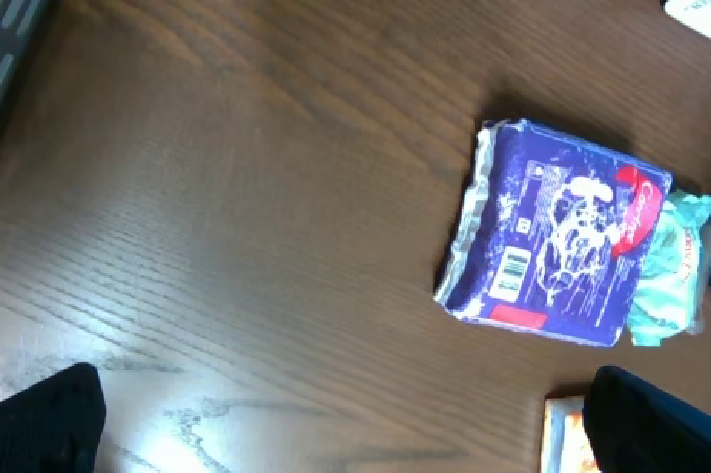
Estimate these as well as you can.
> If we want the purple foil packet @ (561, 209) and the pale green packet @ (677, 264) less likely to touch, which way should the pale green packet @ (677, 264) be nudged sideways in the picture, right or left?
Right.
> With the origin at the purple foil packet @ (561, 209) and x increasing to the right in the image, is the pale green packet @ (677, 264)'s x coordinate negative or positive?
Positive.
